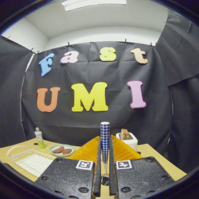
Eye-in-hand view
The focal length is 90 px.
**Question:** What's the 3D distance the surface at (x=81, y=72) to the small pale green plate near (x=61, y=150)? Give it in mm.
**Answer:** 867 mm

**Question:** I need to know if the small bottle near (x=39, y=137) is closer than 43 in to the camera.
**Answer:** Yes

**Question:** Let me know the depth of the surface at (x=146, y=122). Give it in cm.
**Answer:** 75.9 cm

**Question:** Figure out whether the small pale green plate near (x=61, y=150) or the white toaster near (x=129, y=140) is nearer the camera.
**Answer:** The white toaster

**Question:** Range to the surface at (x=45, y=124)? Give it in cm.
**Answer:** 81.1 cm

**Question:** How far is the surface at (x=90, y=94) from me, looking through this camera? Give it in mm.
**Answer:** 847 mm

